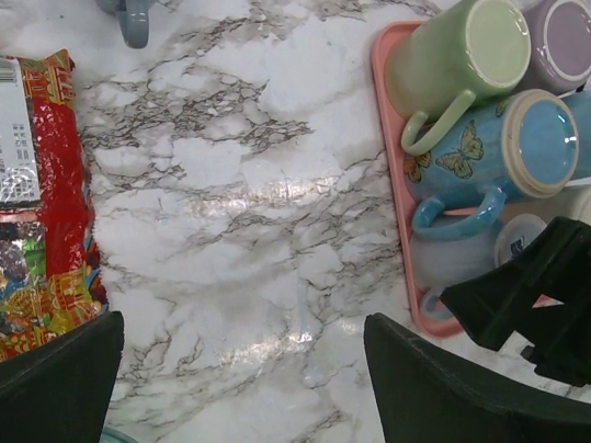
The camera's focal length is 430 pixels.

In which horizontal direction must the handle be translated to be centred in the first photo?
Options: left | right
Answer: left
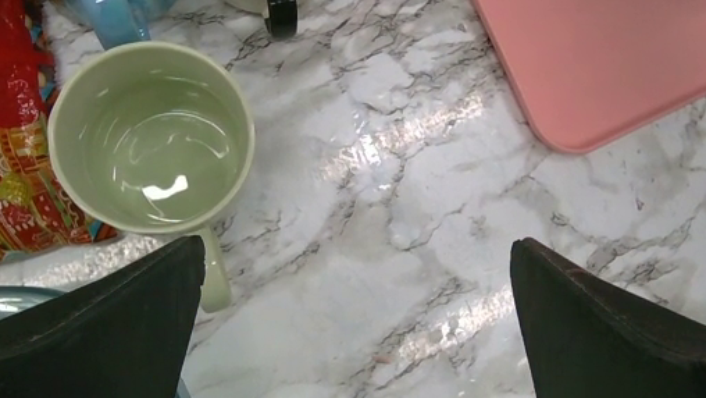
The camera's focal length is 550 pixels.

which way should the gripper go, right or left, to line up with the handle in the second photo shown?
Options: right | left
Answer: left
